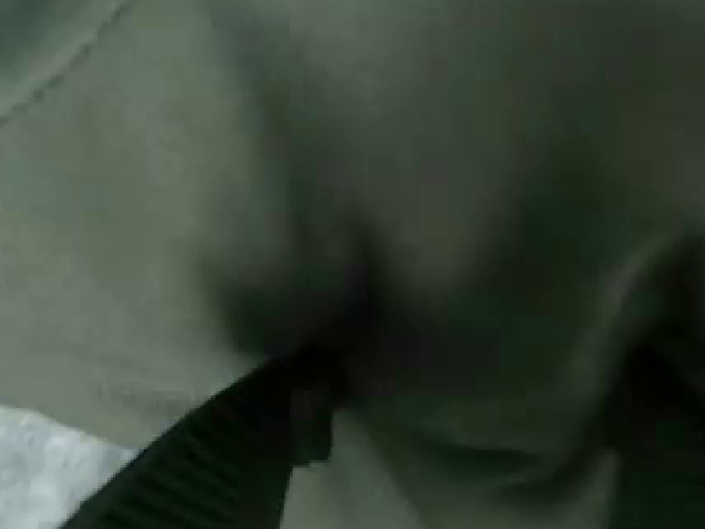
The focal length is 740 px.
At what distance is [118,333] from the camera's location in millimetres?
118

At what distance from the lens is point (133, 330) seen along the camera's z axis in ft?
0.385

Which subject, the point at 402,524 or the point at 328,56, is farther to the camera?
the point at 402,524

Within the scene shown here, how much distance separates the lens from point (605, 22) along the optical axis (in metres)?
0.098

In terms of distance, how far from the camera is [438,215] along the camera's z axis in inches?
4.26

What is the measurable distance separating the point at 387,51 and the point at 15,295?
68 mm

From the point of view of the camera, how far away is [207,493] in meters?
0.095

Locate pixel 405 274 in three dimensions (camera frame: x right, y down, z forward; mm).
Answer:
(8, 1, 112)

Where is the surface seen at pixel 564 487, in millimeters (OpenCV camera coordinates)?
(34, 36, 120)

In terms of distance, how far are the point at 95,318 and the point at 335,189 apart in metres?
0.043

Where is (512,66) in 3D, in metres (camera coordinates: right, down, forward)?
(0.022, -0.027, 0.101)

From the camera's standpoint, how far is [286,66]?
104 mm

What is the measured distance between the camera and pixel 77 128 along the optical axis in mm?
109

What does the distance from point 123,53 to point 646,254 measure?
0.081 meters

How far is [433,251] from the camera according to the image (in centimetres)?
11.0

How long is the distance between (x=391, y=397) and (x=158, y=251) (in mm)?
43

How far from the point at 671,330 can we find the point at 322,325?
0.053 m

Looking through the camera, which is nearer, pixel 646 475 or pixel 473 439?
pixel 646 475

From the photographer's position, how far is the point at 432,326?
11.4 centimetres

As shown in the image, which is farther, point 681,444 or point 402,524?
point 402,524
